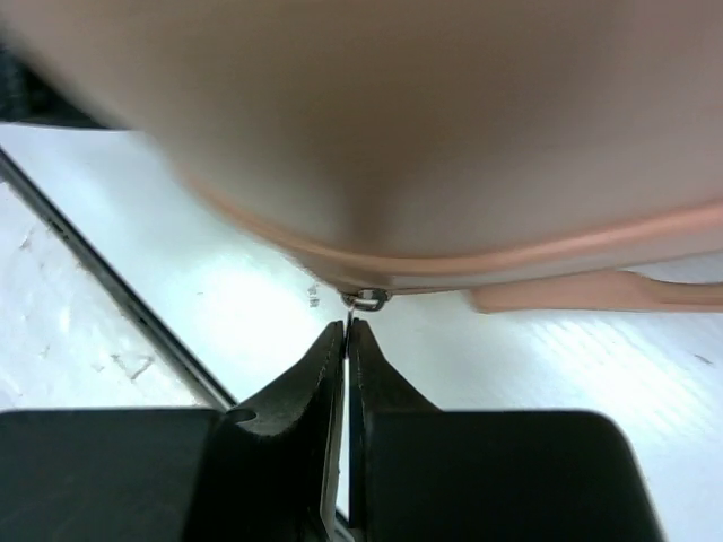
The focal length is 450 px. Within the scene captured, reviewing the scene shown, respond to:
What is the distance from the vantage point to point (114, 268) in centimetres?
26.8

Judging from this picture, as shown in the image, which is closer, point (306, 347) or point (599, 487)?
point (599, 487)

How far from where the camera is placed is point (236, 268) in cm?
25.2

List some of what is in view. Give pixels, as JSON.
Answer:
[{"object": "zipper ring", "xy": [368, 299]}]

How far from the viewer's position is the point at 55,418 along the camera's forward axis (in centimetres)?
3.3

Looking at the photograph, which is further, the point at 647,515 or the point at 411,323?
the point at 411,323

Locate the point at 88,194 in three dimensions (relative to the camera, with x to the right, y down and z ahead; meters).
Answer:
(-0.173, -0.050, 0.279)

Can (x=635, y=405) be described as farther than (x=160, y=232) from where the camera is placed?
No

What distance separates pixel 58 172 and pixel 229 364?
174 mm

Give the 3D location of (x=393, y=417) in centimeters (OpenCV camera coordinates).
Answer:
(0.2, 1.1, 3.3)

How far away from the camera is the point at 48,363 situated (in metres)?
0.27

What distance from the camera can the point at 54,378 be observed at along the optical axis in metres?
0.27

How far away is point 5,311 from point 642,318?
1.192 ft

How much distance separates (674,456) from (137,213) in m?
0.31

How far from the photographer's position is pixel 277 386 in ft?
0.30

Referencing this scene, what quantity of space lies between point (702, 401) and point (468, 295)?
112 millimetres

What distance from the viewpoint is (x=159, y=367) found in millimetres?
252

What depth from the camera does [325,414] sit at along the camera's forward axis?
0.07 m
